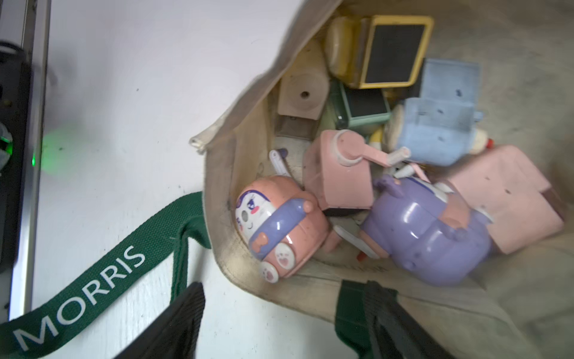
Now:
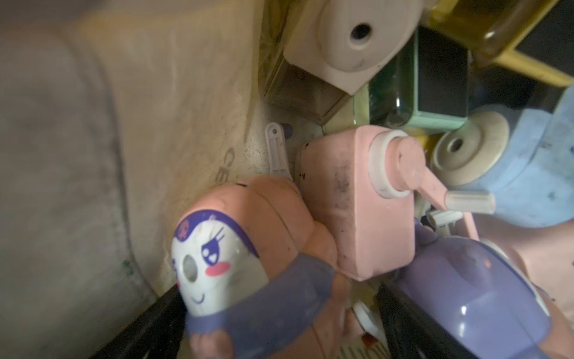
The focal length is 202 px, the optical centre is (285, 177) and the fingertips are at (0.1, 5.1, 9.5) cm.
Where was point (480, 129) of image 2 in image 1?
[393, 115]
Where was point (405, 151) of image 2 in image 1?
[346, 138]
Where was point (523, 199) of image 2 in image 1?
[427, 145]
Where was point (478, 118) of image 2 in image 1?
[393, 110]
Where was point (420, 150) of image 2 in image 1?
[359, 135]
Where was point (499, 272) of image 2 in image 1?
[411, 187]
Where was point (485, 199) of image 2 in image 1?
[400, 151]
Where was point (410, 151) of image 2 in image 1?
[350, 137]
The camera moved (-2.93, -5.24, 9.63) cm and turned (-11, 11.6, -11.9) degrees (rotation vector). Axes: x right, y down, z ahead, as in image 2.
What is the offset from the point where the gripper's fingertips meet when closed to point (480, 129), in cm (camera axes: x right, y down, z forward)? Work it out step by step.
In image 1: (393, 115)
Lens distortion: small
With the camera's turn undone = (393, 115) rotated by (11, -11.6, 11.9) degrees = (364, 97)
Parallax in x = 364 - 480 = -116 px
Pixels from centre = 364 - 285 = 79 px
Depth = (focal length × move right - pixels from centre × move ahead) / parallax = (202 × (-2.93) - 79 × 9.63) / (-116) = (-591.86 - 760.77) / (-116) = -1352.63 / (-116) = 11.7 cm
Right of the camera ≈ 11.4 cm
Down from the camera ≈ -2.6 cm
From the fingertips = (right, down, depth) - fingertips = (11.4, -2.6, 11.7) - (0.1, 5.1, 9.5) = (11.3, -7.7, 2.2) cm
Between the fingers? no
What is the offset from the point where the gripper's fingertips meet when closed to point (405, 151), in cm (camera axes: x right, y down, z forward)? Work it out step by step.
In image 1: (346, 138)
Lens distortion: small
With the camera's turn undone = (346, 138) rotated by (11, -11.6, 11.9) degrees = (316, 108)
Parallax in x = 316 - 405 = -89 px
Pixels from centre = 316 - 285 = 31 px
Depth = (focal length × move right - pixels from centre × move ahead) / parallax = (202 × (-2.93) - 31 × 9.63) / (-89) = (-591.86 - 298.53) / (-89) = -890.39 / (-89) = 10.0 cm
Right of the camera = (x - centre x) × depth / focal length = (405 - 285) × 10.0 / 202 = 5.9 cm
Down from the camera = (y - centre y) × depth / focal length = (151 - 177) × 10.0 / 202 = -1.3 cm
From the fingertips = (right, down, depth) - fingertips = (5.9, -1.3, 10.0) - (0.1, 5.1, 9.5) = (5.8, -6.4, 0.5) cm
Between the fingers? no
